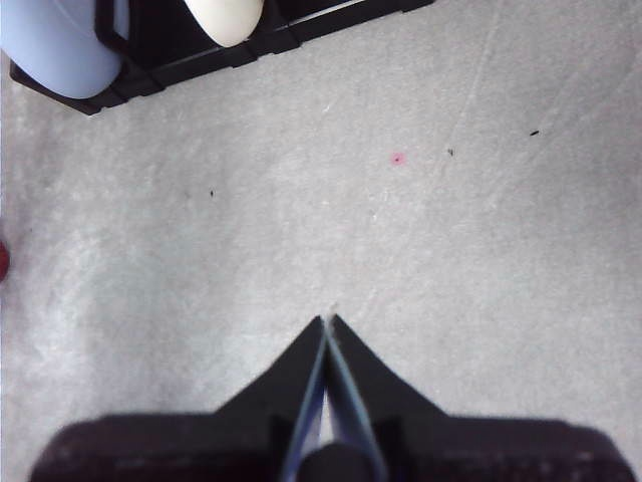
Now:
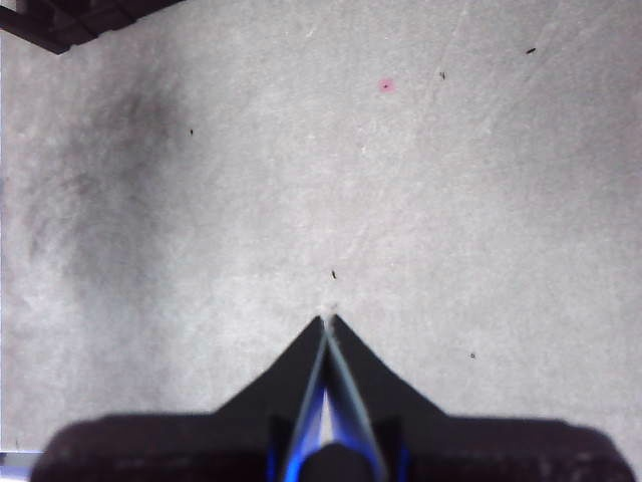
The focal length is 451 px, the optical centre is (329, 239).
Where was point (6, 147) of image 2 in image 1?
[32, 199]
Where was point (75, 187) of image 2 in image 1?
[96, 240]
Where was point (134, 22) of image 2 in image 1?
[163, 90]
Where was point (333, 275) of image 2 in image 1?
hidden
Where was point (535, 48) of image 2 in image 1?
[538, 131]
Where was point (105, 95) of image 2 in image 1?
[132, 156]
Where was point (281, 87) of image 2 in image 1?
[298, 156]
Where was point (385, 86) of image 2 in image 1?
[396, 160]
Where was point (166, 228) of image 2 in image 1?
[181, 284]
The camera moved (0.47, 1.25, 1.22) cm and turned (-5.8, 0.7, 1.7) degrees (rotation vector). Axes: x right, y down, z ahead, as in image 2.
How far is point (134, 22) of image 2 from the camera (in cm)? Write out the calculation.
Same point in image 1: (163, 90)
Lens distortion: small
Without the rotation = (163, 90) rotated by (5.8, -0.7, -1.7) degrees = (145, 42)
Shift in y = 42 - 22 = 20 px
Pixels from centre = 42 - 239 = -197 px
Depth = (focal length * move down - pixels from centre * move ahead) / shift = (451 * 1.25 - (-197) * 1.22) / 20 = (563.75 - (-240.34)) / 20 = 804.09 / 20 = 40.2 cm
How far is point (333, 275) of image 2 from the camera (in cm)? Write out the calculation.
Same point in image 1: hidden, so can't triangulate
Depth by eye ≈ 32.2 cm
